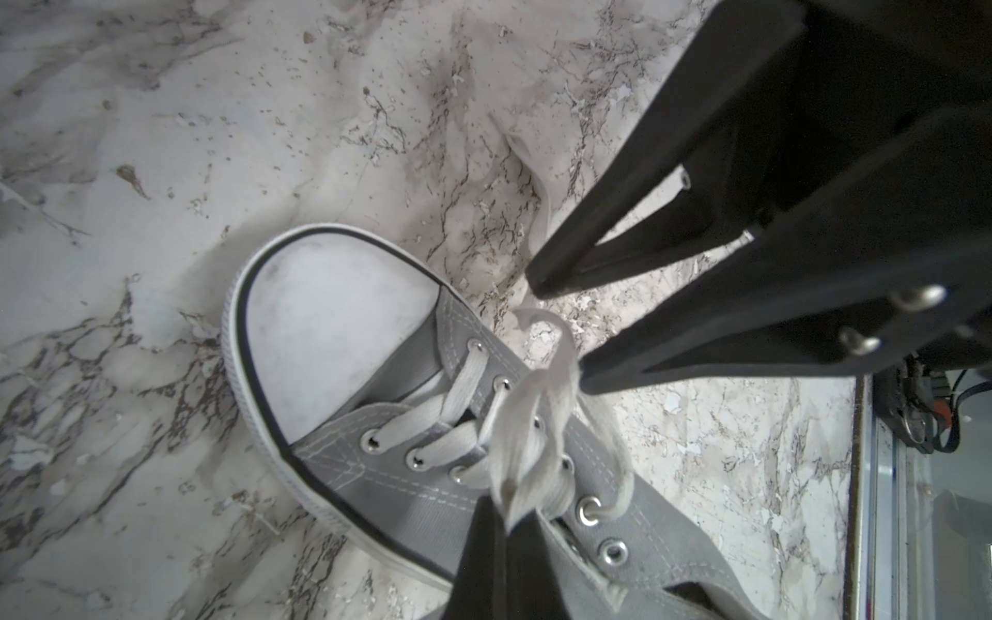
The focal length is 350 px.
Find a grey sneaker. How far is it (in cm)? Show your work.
Location: (373, 377)
Edges: (222, 326), (723, 559)
Size in the image = √((723 − 222)² + (559 − 326)²) = 553 px
Actual size ≈ 19.1 cm
Depth = focal length × actual size / size in the image = 350 × 19.1 / 553 = 12.1 cm
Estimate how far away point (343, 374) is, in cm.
11.0
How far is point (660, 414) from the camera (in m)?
0.211
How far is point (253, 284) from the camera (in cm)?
10.9
